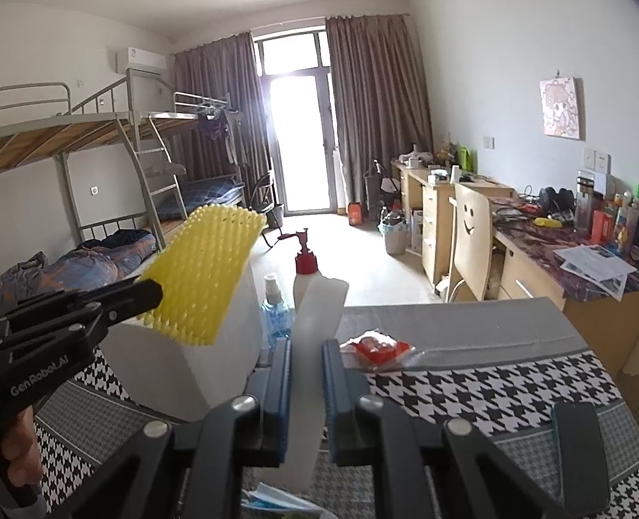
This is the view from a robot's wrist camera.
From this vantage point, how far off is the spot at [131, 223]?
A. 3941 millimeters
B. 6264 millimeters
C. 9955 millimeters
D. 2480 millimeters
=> D
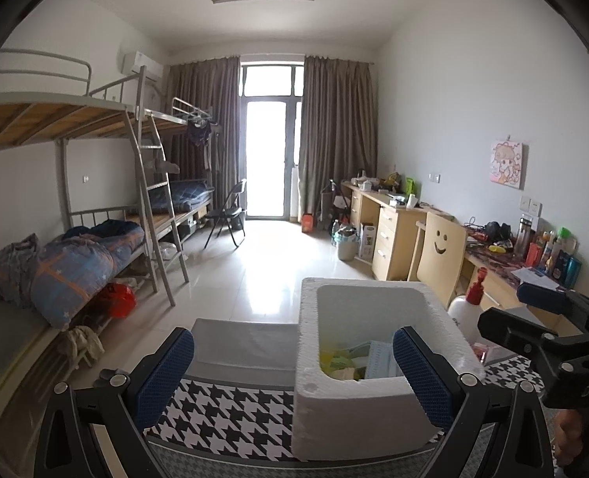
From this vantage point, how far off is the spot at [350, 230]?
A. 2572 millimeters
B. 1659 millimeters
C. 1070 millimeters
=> A
